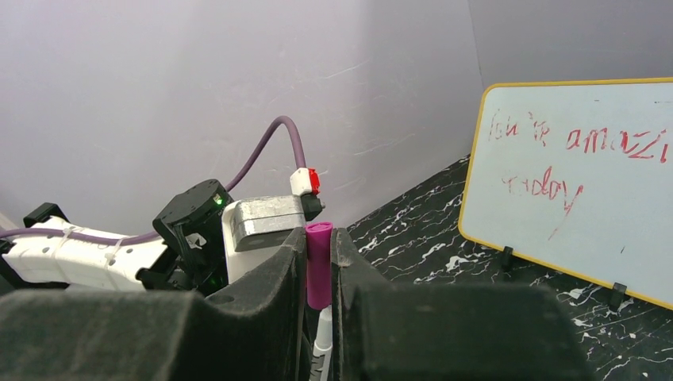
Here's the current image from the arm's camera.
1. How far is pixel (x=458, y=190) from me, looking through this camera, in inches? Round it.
Looks like 31 inches.
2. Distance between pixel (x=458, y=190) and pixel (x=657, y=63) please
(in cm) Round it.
approx 39 centimetres
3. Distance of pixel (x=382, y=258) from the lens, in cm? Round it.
Pixel (x=382, y=258) sits about 71 centimetres away.
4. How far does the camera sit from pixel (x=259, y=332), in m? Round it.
Looks like 0.05 metres.
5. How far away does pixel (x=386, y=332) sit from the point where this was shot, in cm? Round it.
The camera is 3 centimetres from pixel (x=386, y=332).
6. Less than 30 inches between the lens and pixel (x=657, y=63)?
yes
